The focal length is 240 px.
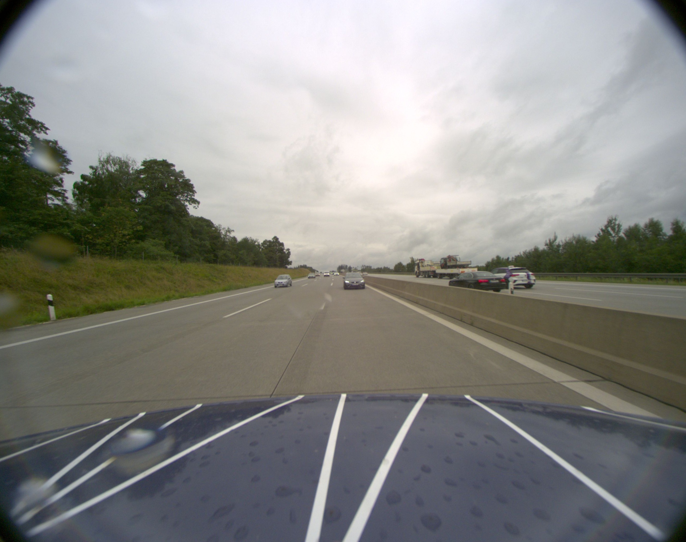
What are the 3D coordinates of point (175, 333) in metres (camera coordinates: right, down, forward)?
(-5.09, 1.80, 7.27)

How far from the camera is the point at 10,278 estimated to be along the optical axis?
12925 millimetres

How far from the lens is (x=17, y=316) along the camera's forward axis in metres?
11.1

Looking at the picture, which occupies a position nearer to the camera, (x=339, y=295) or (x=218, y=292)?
(x=339, y=295)

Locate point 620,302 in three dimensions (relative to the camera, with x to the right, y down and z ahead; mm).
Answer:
(11823, 1222, 10307)

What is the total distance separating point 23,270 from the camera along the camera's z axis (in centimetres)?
1384

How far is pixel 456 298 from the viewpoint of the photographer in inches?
287

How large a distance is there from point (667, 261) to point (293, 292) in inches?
2355

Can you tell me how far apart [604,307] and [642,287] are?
1115cm

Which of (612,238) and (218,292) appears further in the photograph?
(612,238)

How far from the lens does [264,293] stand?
20.7 metres

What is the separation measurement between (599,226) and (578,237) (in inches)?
170

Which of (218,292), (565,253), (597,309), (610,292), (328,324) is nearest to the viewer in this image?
(328,324)

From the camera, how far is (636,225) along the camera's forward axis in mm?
50999

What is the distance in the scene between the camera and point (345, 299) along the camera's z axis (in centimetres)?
1376

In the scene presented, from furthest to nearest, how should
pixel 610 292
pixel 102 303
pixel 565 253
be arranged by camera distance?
pixel 565 253
pixel 102 303
pixel 610 292

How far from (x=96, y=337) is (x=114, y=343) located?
143 centimetres

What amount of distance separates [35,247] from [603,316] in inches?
1530

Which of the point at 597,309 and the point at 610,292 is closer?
the point at 597,309

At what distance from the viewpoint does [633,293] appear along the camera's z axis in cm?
1269

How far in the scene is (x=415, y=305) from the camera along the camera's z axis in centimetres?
1054

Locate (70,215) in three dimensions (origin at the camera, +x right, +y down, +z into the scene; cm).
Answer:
(-2819, -595, 2483)

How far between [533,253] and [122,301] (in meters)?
87.9
